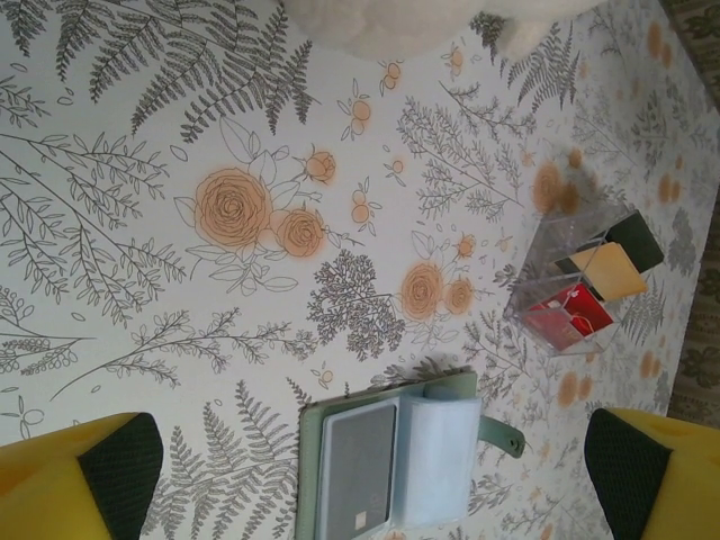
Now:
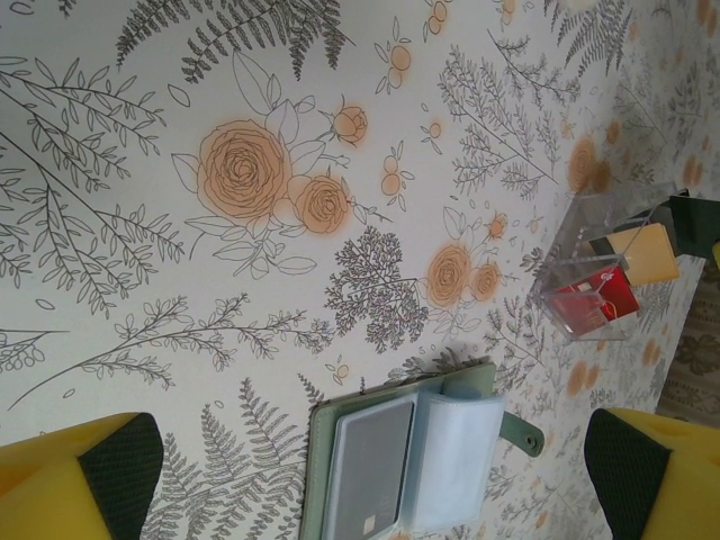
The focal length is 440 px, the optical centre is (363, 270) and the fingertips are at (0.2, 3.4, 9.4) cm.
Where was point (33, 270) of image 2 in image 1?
[69, 290]
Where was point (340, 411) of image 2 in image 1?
[326, 411]
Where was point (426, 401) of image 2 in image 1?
[408, 404]
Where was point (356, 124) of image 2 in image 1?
[325, 166]
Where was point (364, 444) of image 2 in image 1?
[350, 442]
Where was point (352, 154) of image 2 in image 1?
[324, 190]
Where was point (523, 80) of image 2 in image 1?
[478, 119]
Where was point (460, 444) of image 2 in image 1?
[441, 444]
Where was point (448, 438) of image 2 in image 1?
[430, 438]
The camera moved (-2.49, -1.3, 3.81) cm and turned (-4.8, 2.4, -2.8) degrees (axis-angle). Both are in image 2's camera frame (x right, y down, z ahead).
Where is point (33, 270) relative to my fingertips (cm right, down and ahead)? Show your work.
In image 1: (69, 290)
Lens distortion: small
With the camera's turn undone = (69, 290) rotated by (4.8, -2.4, 2.8) degrees = (41, 238)
Parallax in y = 238 - 270 = -32 px
Pixels from centre = 238 - 270 = -32 px
Depth = (focal length * move down - pixels from centre * move ahead) / parallax = (440 * (-1.3) - (-32) * 3.81) / (-32) = (-572 - (-121.92)) / (-32) = -450.08 / (-32) = 14.1 cm
Right of the camera ~ -10.8 cm
Down from the camera ~ 0.0 cm
Offset = (right, down, depth) - fingertips = (-10.8, 0.0, 14.1) - (0.2, 3.4, 9.4) = (-11.0, -3.4, 4.7) cm
Is that point where the fingertips would close? no
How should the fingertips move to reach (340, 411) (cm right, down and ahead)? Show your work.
In image 1: (326, 411)
Lens distortion: small
With the camera's turn undone = (326, 411) rotated by (4.8, -2.4, 2.8) degrees = (303, 370)
Parallax in y = 370 - 411 = -41 px
Pixels from centre = 370 - 270 = 100 px
Depth = (focal length * move down - pixels from centre * move ahead) / parallax = (440 * (-1.3) - 100 * 3.81) / (-41) = (-572 - 381) / (-41) = -953 / (-41) = 23.2 cm
Right of the camera = (x - centre x) * depth / focal length = (340 - 363) * 23.2 / 440 = -1.2 cm
Down from the camera = (y - centre y) * depth / focal length = (411 - 270) * 23.2 / 440 = 7.4 cm
Offset = (right, down, depth) - fingertips = (-1.2, 7.4, 23.2) - (0.2, 3.4, 9.4) = (-1.4, 4.0, 13.8) cm
Is that point where the fingertips would close? no
